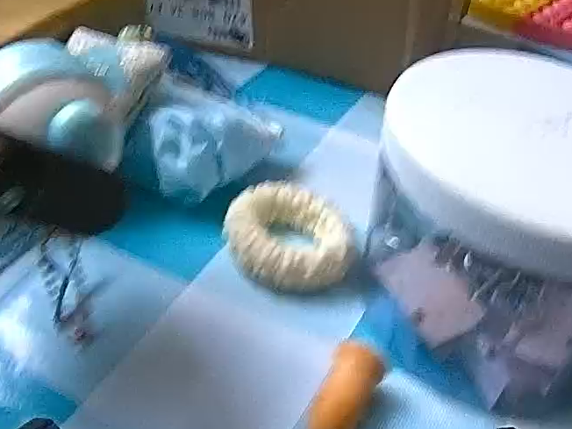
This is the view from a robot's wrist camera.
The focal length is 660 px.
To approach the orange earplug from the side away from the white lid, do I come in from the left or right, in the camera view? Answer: Left
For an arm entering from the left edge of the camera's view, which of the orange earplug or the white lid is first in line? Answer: The orange earplug
